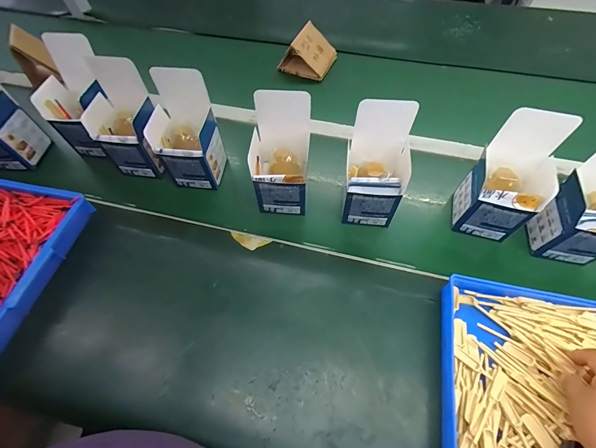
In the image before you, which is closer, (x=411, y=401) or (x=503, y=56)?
(x=411, y=401)

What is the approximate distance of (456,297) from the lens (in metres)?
0.42

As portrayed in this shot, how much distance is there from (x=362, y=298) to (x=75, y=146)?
576mm

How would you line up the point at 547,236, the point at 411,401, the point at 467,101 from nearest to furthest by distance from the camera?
the point at 411,401, the point at 547,236, the point at 467,101

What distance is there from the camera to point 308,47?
0.68 m

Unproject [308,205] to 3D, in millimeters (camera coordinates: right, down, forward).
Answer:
(18, -33, 517)

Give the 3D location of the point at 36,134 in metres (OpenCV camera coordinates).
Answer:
(-0.469, -0.160, 0.533)

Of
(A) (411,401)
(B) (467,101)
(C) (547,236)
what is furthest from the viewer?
(B) (467,101)

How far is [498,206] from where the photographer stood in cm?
42.4

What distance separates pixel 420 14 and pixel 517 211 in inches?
27.17

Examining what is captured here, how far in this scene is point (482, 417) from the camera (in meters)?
0.34

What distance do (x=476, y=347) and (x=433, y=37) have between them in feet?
2.57

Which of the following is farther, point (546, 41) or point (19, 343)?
point (546, 41)

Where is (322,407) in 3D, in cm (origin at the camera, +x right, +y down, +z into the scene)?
(3.1, 23.0, 37.3)

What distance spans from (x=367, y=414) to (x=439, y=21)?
953mm

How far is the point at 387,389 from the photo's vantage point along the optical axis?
1.256 feet

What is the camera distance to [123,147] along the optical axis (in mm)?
499

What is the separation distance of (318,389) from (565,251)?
0.41 m

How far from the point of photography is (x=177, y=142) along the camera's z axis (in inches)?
19.60

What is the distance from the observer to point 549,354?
0.37 meters

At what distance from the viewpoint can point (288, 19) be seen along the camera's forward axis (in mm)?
1324

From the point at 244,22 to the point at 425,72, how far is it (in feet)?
2.88

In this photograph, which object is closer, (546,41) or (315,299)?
(315,299)
